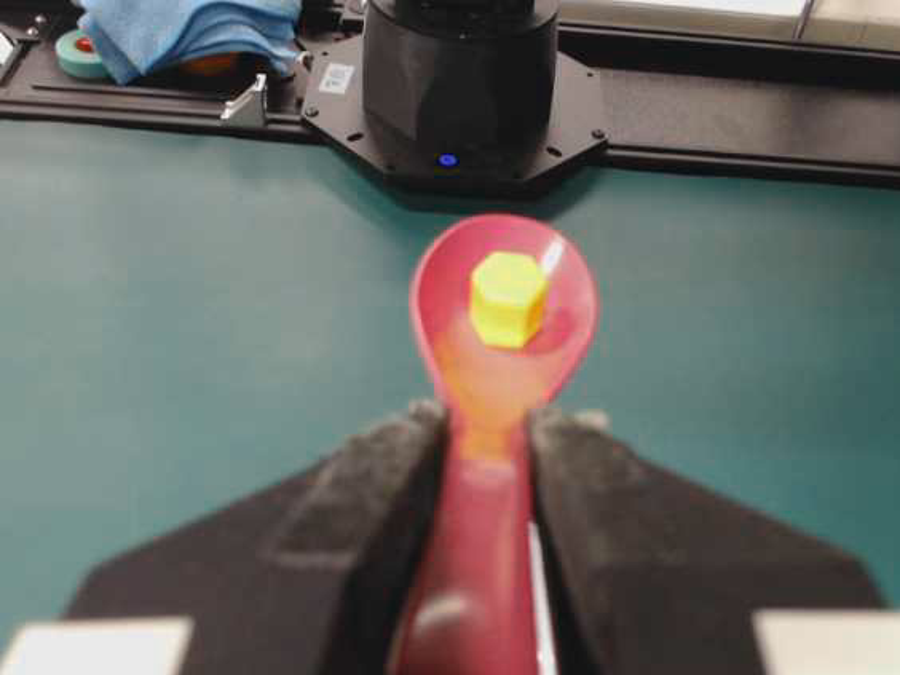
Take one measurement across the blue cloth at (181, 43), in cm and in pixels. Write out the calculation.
True size ≈ 13.7 cm
Endpoints: (93, 43), (294, 43)
Apparent size = 294 − 93 = 201 px
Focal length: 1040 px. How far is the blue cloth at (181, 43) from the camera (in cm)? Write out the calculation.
Distance from the camera = focal length × true size ÷ apparent size = 1040 × 13.7 ÷ 201 = 70.9 cm
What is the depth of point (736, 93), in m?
0.80
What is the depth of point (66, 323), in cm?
55.0
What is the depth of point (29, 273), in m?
0.57
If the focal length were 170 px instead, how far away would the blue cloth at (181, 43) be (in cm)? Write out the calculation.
Distance from the camera = focal length × true size ÷ apparent size = 170 × 13.7 ÷ 201 = 11.6 cm
